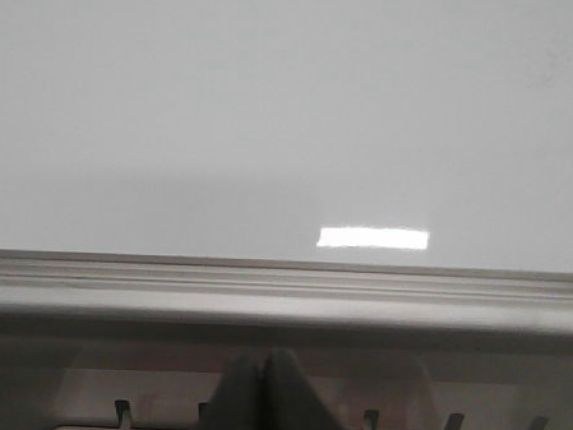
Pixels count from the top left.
> Tell me the distance from the viewpoint to the ledge at 258,289. In cm, please.
19.9cm.
> How far apart are pixel 295,346 and the ledge at 258,289 in real space, point to point in cm?
My estimate is 2.5cm.
> Looking at this photo, would you say pixel 139,160 is nearer to the camera than pixel 379,421? Reply YES or NO.
YES
